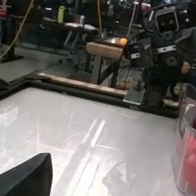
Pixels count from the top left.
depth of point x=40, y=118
59.9 centimeters.
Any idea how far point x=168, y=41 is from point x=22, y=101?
37.3 centimeters.
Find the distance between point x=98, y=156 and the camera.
47.8 centimeters.
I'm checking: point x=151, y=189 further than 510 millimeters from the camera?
No.
